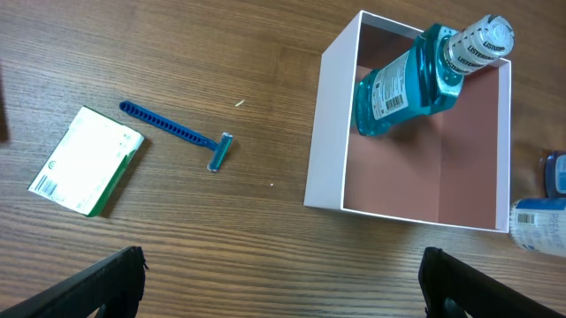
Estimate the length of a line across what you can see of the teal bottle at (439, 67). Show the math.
Real size ≈ 17.3 cm
Edges: (358, 129), (504, 19)
Size in pixels = √((504 − 358)² + (129 − 19)²) = 183 px
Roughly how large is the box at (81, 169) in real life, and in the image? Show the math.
Real size ≈ 8.5 cm
Edges: (61, 204), (112, 119)
Size in pixels = √((112 − 61)² + (204 − 119)²) = 99 px
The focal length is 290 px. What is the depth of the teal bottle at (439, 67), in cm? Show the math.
Distance from the camera = focal length × real size / size in pixels = 290 × 17.3 / 183 = 27.4 cm
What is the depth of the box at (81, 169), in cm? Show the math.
Distance from the camera = focal length × real size / size in pixels = 290 × 8.5 / 99 = 24.9 cm
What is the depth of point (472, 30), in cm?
19.9
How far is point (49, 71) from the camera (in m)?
0.278
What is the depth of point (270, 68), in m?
0.338
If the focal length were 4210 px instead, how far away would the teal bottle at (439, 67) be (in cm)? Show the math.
Distance from the camera = focal length × real size / size in pixels = 4210 × 17.3 / 183 = 398.0 cm
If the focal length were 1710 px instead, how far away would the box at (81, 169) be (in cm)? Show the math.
Distance from the camera = focal length × real size / size in pixels = 1710 × 8.5 / 99 = 146.8 cm
